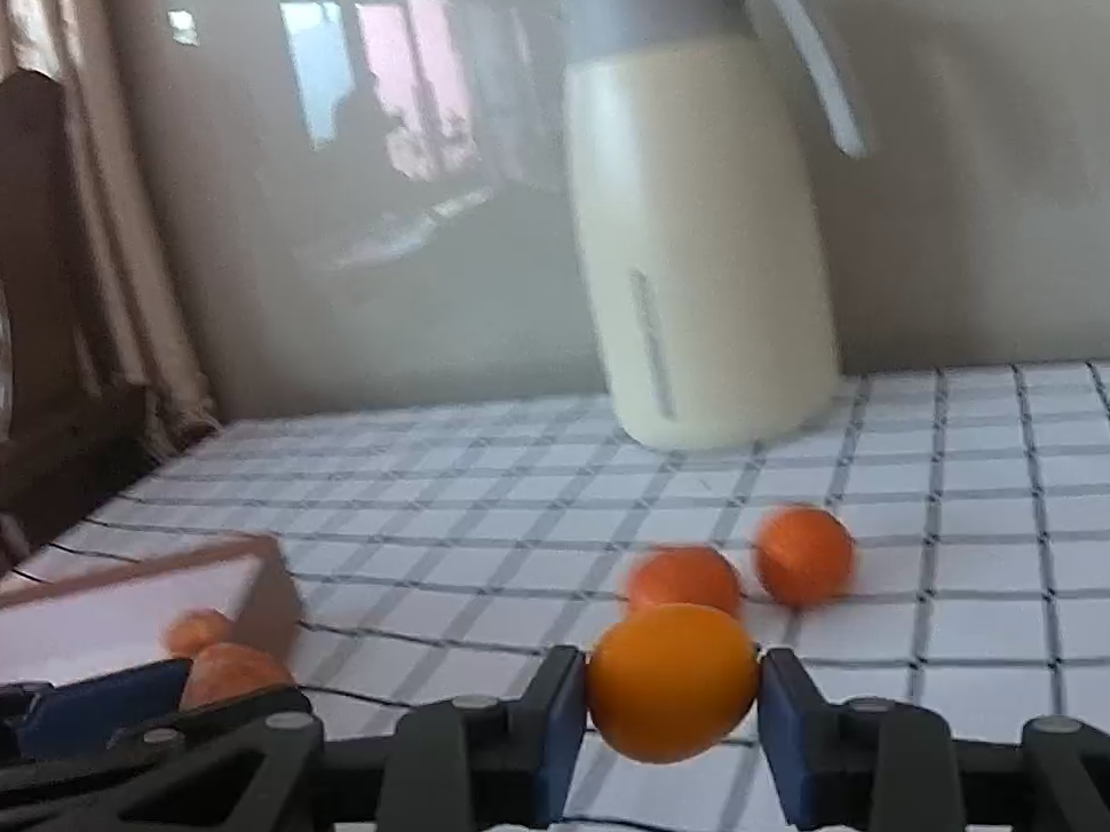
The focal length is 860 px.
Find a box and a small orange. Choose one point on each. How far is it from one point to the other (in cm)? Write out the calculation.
Box: at (86, 626), depth ≈ 35.6 cm
Small orange: at (805, 548), depth ≈ 30.5 cm
Gap in the image plane ≈ 35.3 cm
Depth gap = 35.6 - 30.5 = 5.1 cm
Distance = √(gap in the image plane² + depth gap²) = √(35.3² + 5.1²) = 35.7 cm
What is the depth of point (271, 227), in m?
0.659
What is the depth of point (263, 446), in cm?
63.1
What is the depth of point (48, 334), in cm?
62.2
